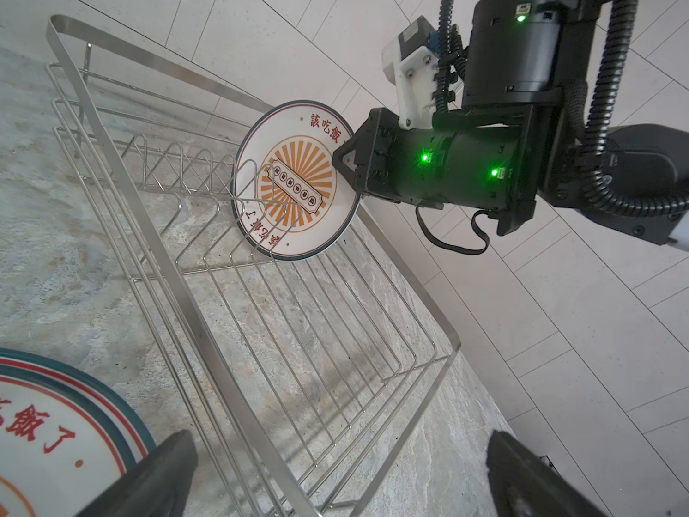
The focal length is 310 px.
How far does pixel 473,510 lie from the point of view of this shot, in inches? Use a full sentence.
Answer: The z-distance from the camera to pixel 473,510 is 15.2 inches.
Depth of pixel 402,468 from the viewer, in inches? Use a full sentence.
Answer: From the viewpoint of this photo, pixel 402,468 is 13.8 inches away.
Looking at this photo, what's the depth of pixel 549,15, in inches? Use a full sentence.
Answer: Seen from the camera, pixel 549,15 lies at a depth of 7.3 inches.
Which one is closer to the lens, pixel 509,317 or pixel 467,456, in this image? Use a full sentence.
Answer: Comparing how far pixel 509,317 and pixel 467,456 are from the camera, the nearer is pixel 467,456.
